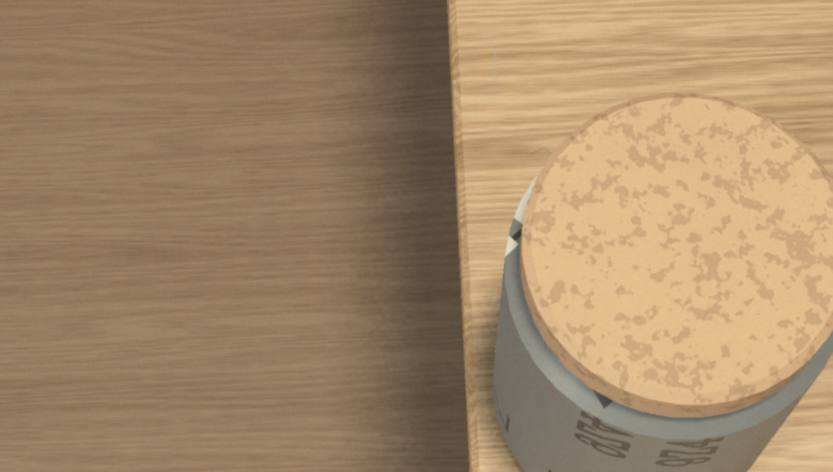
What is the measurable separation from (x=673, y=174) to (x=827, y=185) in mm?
33

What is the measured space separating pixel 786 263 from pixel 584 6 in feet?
0.579

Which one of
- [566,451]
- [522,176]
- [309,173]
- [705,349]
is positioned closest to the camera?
[705,349]

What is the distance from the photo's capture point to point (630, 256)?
1.258 ft

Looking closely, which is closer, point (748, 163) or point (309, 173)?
point (748, 163)

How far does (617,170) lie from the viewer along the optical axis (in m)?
0.390

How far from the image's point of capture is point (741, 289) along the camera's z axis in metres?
0.381

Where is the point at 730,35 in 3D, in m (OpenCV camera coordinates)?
(0.093, -0.059, 0.537)

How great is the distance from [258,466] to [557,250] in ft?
2.615

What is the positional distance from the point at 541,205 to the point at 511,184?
0.135m

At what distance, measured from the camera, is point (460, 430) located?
1.164m

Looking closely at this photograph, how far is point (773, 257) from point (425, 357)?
804mm

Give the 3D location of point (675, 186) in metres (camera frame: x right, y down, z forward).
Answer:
(0.055, -0.011, 0.388)

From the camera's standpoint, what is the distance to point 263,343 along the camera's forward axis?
1.184 metres

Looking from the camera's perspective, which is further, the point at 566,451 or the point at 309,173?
the point at 309,173

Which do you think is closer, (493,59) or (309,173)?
(493,59)

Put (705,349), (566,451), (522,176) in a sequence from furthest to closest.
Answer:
1. (522,176)
2. (566,451)
3. (705,349)

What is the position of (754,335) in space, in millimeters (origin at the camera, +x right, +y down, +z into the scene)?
(70, 21, 377)

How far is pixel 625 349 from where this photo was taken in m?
0.377

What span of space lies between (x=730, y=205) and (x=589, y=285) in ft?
0.116

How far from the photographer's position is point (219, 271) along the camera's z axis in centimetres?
120.1

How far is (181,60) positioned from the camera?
49.34 inches

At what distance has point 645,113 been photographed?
1.293 feet
